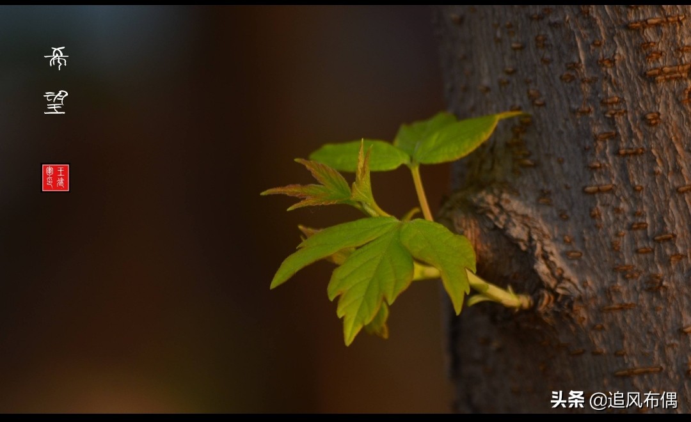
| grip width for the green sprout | 8.5 cm |
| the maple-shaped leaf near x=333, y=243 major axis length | 4.7 cm |
